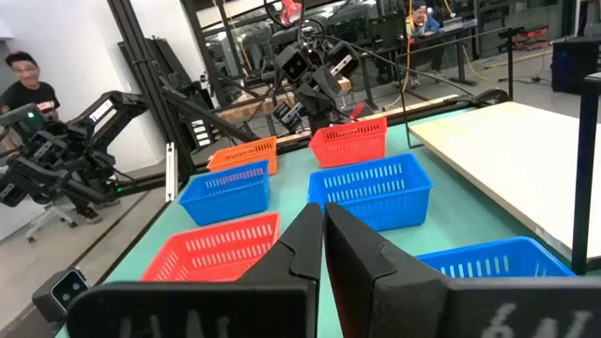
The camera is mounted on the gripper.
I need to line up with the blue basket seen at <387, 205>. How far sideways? Around 94 mm right.
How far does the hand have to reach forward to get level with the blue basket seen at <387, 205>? Around 230 mm to go.
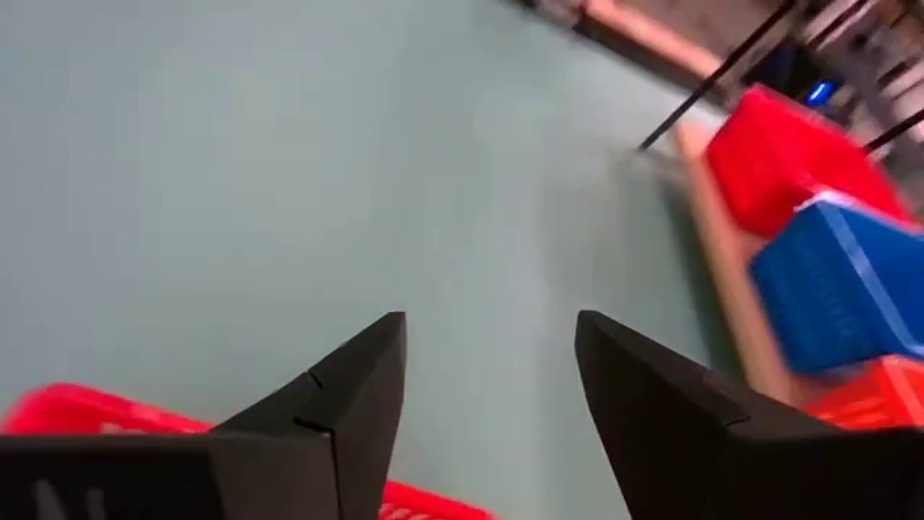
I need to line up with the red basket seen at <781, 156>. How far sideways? Around 221 mm right.
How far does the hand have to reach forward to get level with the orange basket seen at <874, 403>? Around 109 mm to go.
